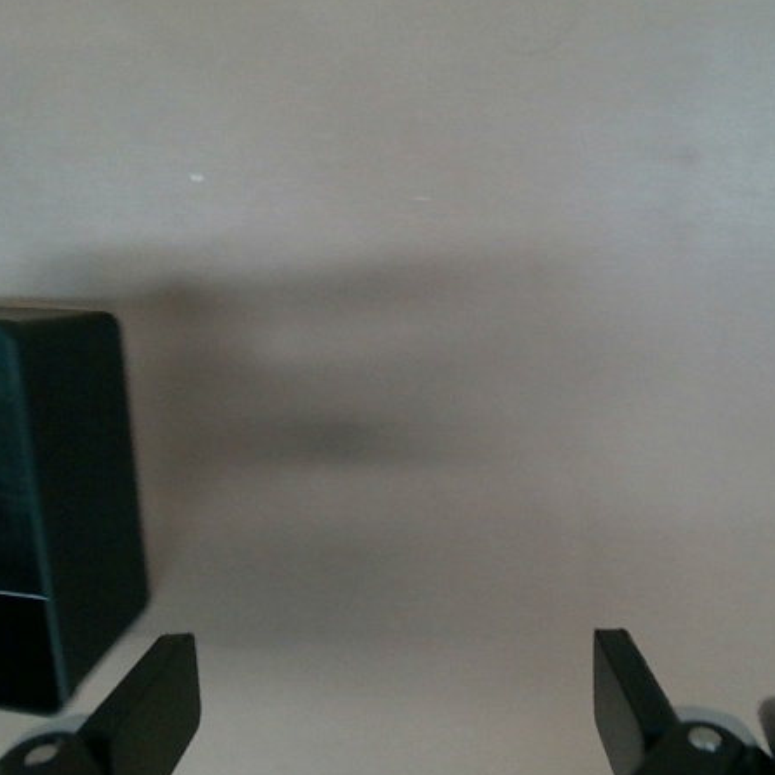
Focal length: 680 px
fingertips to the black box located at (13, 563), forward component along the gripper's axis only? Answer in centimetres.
Estimated 29.8 cm.

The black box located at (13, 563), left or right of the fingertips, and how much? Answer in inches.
From here, 11.3 in left.

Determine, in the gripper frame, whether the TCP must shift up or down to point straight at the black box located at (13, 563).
The gripper should go down.

